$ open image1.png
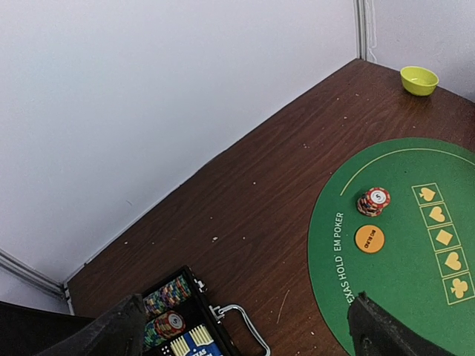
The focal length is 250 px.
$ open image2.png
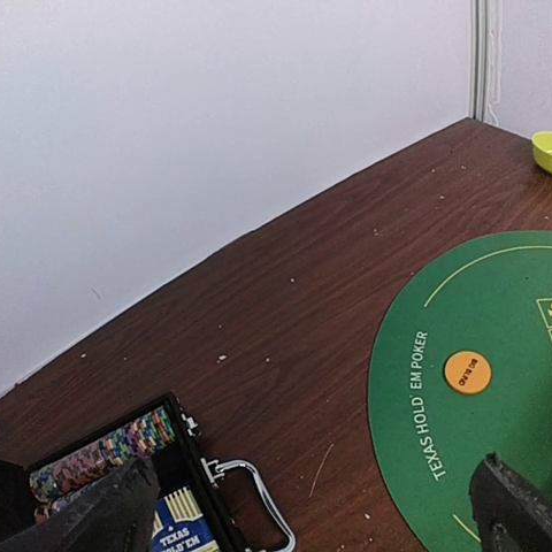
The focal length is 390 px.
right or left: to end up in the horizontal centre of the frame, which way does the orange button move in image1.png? left
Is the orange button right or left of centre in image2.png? right
